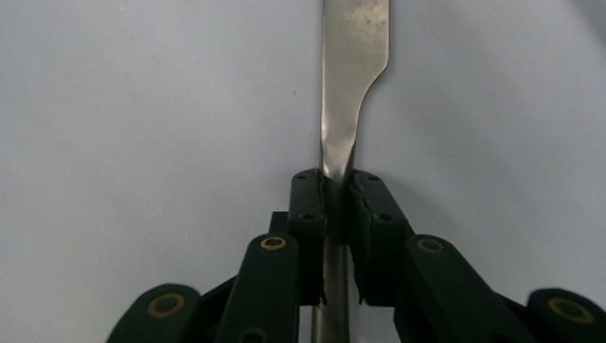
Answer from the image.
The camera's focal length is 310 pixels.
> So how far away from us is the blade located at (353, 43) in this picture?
Close to 8.3cm.
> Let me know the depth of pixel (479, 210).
Close to 10.6cm.
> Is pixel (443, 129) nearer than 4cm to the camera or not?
Nope
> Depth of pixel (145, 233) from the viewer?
It's 11.1cm away.
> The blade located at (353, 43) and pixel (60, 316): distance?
Around 14.1cm, point to point.
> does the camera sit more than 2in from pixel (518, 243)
Yep
